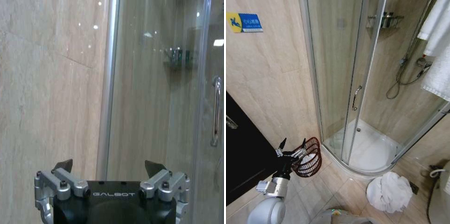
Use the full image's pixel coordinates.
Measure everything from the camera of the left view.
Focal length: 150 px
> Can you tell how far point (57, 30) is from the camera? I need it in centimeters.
51 centimeters
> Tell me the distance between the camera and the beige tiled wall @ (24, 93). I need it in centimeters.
44 centimeters
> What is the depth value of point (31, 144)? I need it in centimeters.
46 centimeters
